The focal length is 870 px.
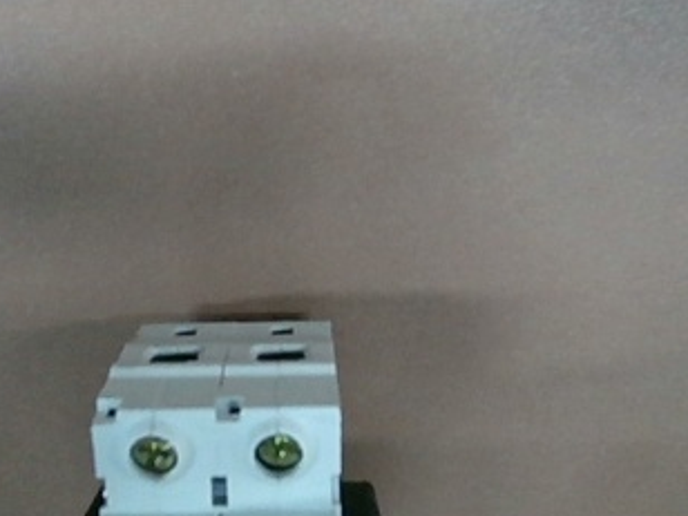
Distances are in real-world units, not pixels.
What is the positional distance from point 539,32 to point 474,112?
0.062 ft

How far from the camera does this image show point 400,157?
0.550 feet

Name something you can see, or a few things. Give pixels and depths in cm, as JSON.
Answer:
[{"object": "white-grey breaker", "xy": [217, 512], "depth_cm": 13.6}]

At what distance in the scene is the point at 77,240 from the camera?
0.17 metres

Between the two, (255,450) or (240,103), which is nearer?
(255,450)

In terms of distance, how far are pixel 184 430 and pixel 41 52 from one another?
0.263 feet

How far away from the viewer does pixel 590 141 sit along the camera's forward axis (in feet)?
0.55

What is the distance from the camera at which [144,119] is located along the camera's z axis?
0.17 m

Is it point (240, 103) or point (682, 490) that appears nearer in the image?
point (240, 103)

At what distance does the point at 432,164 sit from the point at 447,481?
68 mm

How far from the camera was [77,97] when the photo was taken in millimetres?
165

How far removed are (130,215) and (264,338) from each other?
38 millimetres

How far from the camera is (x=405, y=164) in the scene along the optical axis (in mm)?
168

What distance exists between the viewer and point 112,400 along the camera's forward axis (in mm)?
136

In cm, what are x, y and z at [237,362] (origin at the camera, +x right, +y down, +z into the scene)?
(-1.9, 1.8, 15.1)

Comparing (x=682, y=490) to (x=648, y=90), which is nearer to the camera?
(x=648, y=90)

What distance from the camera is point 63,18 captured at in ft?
0.53

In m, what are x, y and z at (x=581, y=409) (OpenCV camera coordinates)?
(0.048, 0.031, 0.181)
